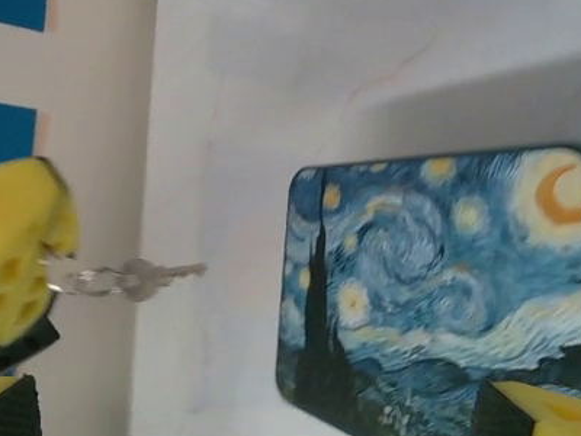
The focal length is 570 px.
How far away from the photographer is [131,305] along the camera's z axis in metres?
0.785

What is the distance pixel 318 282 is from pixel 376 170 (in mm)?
67

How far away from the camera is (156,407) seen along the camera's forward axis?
63.9 cm

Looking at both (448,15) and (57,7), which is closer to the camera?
(448,15)

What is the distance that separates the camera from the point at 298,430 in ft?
1.384

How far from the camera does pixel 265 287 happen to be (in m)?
0.476

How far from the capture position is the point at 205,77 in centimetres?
60.9

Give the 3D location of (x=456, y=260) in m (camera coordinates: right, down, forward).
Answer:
(0.064, 0.017, 0.227)

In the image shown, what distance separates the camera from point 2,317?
170 mm

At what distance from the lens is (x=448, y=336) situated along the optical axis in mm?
228

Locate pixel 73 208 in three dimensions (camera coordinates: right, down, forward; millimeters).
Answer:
(-69, -3, 175)

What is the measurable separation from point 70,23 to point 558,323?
760 millimetres

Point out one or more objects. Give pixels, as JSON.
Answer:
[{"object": "key", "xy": [128, 278]}]

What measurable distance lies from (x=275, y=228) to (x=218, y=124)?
0.515 ft

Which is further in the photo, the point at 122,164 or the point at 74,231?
the point at 122,164

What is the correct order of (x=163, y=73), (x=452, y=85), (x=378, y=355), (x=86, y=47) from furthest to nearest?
1. (x=86, y=47)
2. (x=163, y=73)
3. (x=452, y=85)
4. (x=378, y=355)

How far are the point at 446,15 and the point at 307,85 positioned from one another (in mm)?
137

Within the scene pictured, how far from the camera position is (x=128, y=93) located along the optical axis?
2.649 feet
